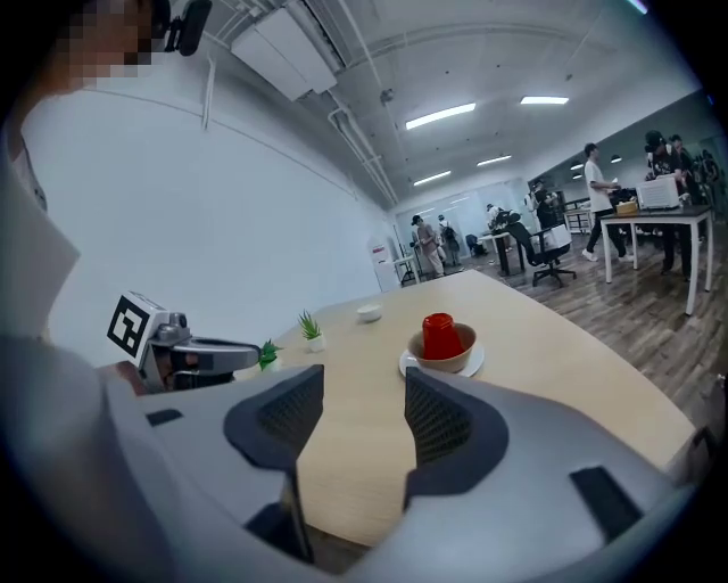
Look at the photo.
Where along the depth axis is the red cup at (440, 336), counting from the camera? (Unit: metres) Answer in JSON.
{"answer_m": 0.25}
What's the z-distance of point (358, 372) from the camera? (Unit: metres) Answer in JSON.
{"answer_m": 0.35}
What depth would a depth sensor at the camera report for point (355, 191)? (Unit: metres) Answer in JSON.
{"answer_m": 3.13}
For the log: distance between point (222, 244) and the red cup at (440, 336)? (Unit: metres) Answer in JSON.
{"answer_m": 0.96}
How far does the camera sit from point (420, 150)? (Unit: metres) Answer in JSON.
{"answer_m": 3.97}
